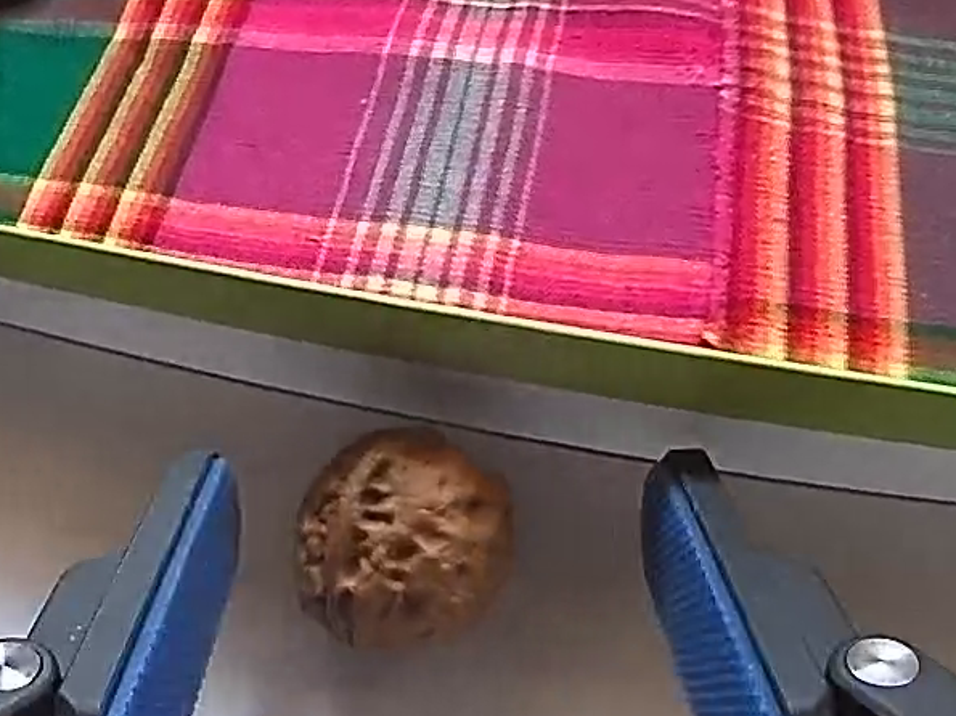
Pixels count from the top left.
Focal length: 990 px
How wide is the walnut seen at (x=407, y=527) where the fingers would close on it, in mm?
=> 26 mm.
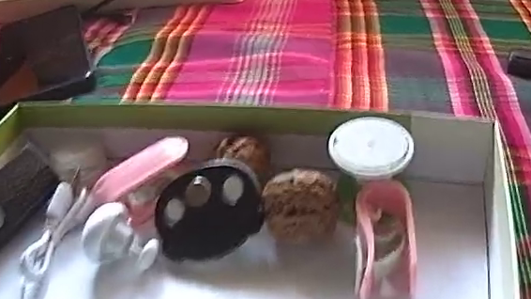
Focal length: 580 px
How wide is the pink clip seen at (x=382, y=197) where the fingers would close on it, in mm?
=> 22 mm.
